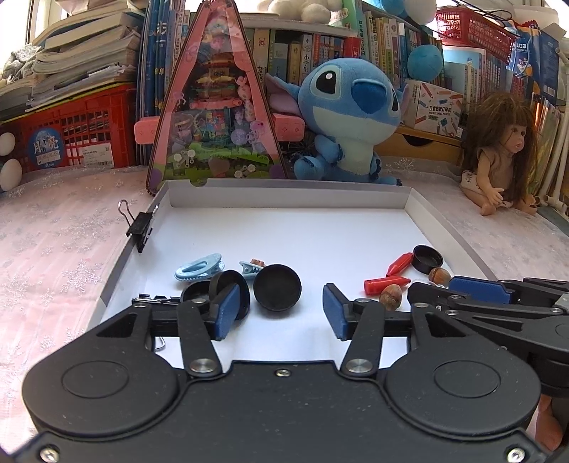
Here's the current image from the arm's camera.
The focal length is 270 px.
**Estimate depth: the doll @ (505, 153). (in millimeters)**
From where the picture was taken, the doll @ (505, 153) is about 358 mm away.

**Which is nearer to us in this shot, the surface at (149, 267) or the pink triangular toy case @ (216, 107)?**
In this photo, of the surface at (149, 267) and the pink triangular toy case @ (216, 107), the one closer to the camera is the surface at (149, 267).

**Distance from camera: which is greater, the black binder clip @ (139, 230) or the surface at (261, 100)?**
Comparing how far the black binder clip @ (139, 230) and the surface at (261, 100) are from the camera, the farther is the surface at (261, 100).

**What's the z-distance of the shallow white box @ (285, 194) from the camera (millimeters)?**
The camera is separated from the shallow white box @ (285, 194) by 297 mm.

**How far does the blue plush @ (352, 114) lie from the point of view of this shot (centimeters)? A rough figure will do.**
The blue plush @ (352, 114) lies at roughly 30 cm from the camera.

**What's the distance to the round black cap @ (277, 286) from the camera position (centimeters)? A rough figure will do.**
The z-distance from the camera to the round black cap @ (277, 286) is 18 cm.

